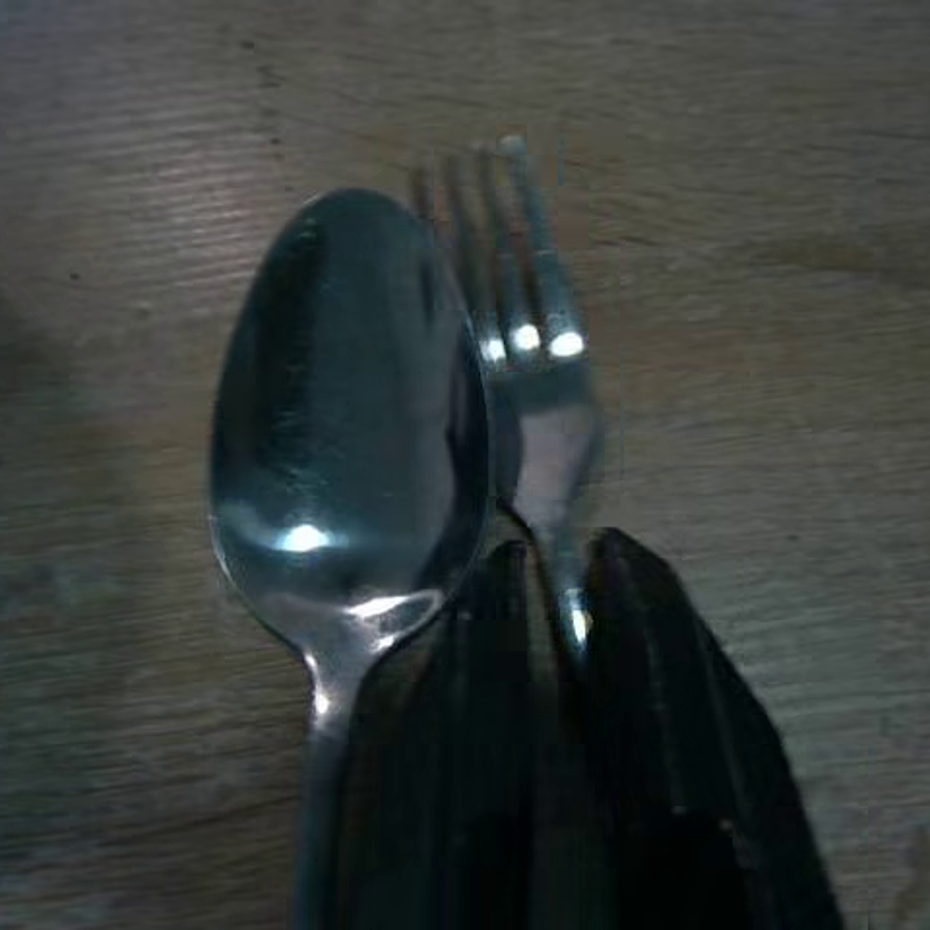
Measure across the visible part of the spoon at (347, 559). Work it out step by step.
Real size: about 3.1 cm
Endpoints: (219, 559), (473, 559)
Apparent size = 473 - 219 = 254 px
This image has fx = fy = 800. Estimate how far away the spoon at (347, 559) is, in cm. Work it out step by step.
Distance from the camera = focal length * real size / apparent size = 800 * 3.1 / 254 = 9.8 cm
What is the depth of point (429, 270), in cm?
9.5
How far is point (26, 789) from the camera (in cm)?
9.6
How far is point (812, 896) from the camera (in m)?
0.062
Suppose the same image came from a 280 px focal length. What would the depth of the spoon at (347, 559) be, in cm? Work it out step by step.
Distance from the camera = focal length * real size / apparent size = 280 * 3.1 / 254 = 3.4 cm
